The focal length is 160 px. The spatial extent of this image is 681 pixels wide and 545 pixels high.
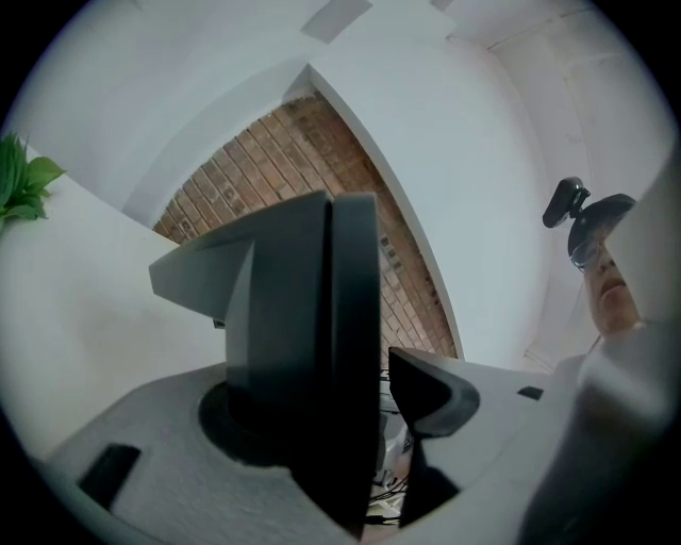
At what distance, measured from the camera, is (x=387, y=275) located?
752 millimetres

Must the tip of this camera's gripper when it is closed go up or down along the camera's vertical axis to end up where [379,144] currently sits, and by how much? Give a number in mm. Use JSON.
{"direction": "up", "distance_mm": 479}

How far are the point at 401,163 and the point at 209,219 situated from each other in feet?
2.490

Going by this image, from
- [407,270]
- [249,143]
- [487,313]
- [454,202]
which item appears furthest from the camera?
[487,313]

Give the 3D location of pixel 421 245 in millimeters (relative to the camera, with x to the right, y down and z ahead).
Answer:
(354, -113, 649)

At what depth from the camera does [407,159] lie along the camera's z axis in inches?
18.77

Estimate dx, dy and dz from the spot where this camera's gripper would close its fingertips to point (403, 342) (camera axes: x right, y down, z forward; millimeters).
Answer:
(385, 386, 801)

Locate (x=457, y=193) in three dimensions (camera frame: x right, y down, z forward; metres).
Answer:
(0.490, -0.329, 0.550)

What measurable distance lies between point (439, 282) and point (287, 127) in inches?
37.47

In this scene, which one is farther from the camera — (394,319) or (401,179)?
(394,319)

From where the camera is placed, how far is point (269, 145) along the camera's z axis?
0.501 m

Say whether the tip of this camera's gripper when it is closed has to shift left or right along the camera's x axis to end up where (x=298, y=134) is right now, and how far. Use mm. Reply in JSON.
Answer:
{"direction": "left", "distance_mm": 173}

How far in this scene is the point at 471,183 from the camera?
0.551 m

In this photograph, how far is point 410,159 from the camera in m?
0.478

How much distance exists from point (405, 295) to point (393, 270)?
16.8cm

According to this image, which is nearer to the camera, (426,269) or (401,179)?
(401,179)

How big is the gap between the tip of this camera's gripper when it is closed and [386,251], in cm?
65.8

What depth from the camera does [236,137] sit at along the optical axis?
1.510ft

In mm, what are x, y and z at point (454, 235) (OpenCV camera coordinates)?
(497, -155, 604)

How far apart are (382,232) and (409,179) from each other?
0.825 ft

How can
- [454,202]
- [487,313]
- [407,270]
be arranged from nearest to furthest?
[454,202], [407,270], [487,313]

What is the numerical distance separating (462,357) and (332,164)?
1487mm

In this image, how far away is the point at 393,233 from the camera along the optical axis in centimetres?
70.1

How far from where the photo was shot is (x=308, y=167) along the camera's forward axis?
557mm

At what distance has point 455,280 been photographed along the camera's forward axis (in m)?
0.678

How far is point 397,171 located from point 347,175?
206 millimetres

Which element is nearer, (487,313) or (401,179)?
(401,179)
